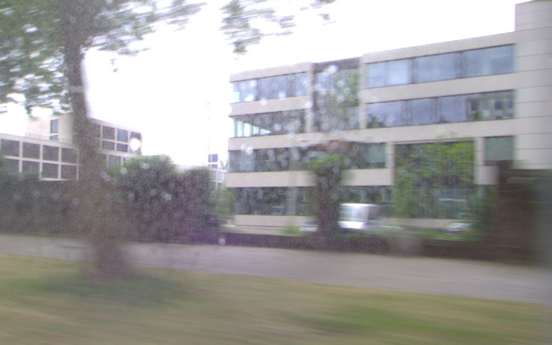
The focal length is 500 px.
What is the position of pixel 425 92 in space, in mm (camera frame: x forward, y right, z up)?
(48347, 13368, 6943)

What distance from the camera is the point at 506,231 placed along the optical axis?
1355cm

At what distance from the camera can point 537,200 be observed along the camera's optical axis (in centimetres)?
1355

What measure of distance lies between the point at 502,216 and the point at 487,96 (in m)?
36.9

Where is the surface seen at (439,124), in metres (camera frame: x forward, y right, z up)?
(47.62, 14.45, 4.06)

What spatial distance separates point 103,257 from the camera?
7.35 m

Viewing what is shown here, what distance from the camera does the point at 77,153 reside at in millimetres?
7565

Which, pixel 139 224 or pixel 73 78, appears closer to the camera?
pixel 73 78

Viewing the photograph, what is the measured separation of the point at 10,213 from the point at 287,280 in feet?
56.3

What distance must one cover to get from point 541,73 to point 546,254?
36.3 m

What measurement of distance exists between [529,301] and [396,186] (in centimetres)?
4055

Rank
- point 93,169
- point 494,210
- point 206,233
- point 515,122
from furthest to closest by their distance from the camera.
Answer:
1. point 515,122
2. point 206,233
3. point 494,210
4. point 93,169

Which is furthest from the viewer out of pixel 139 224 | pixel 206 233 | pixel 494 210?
pixel 139 224

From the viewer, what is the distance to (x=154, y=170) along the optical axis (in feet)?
59.2

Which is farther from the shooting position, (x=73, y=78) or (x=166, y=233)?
(x=166, y=233)

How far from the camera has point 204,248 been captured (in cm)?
1526

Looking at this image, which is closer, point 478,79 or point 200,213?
point 200,213

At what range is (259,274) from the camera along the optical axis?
10.3m

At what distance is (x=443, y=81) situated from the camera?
1882 inches

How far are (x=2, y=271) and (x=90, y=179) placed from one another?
3531 millimetres

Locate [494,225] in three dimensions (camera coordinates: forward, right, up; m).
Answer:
(13.68, 5.51, -1.33)

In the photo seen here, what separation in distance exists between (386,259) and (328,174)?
3.22 meters

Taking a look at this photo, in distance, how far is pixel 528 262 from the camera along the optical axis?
13324 millimetres
